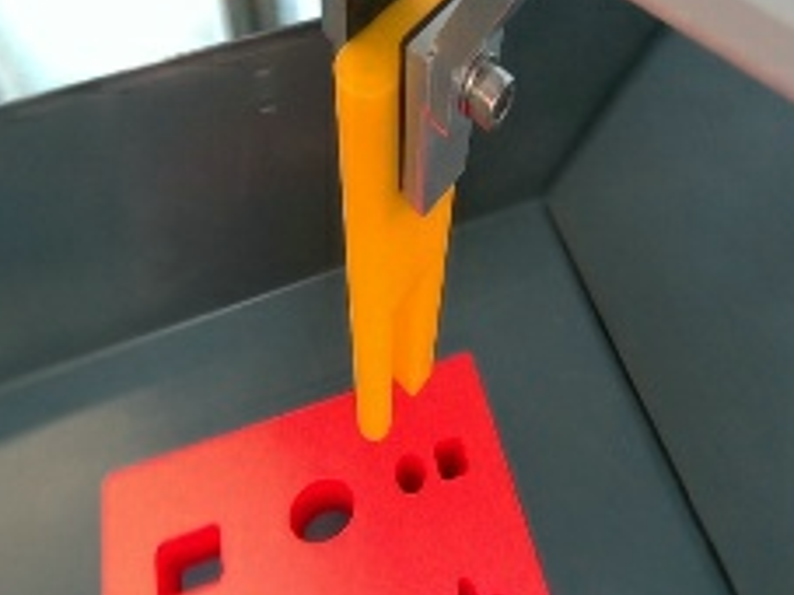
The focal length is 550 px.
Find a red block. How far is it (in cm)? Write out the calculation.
Location: (222, 586)
Edge pixels: (103, 533), (526, 533)
Span in the image = 526 − 103 = 423 px
Real span ≈ 23.5 cm
Depth = focal length × real span ÷ span in the image = 550 × 23.5 ÷ 423 = 30.6 cm
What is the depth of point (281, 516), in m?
0.305
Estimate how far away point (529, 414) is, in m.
0.384
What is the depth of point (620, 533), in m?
0.349
